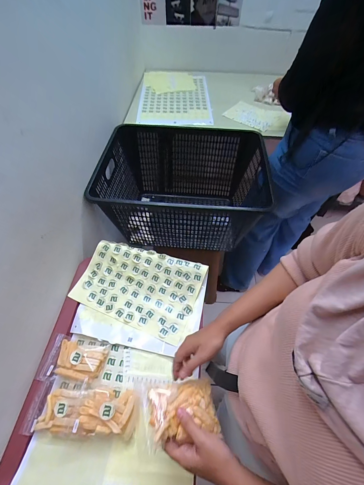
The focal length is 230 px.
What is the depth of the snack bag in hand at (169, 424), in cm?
36.3
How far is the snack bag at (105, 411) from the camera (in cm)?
45.5
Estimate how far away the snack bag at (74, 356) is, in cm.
51.9
